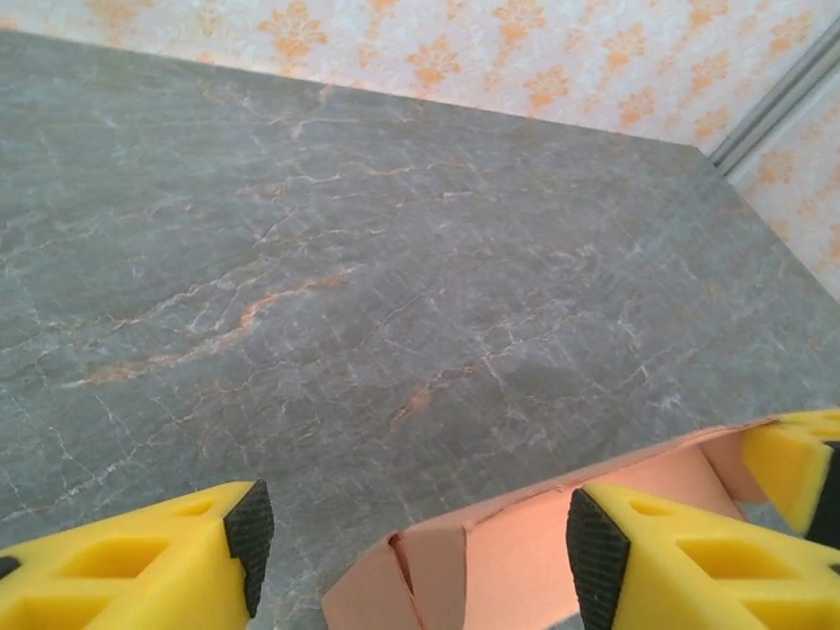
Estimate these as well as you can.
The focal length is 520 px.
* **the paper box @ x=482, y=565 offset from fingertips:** 1.9 cm to the right, 6.5 cm down, 3.9 cm forward.
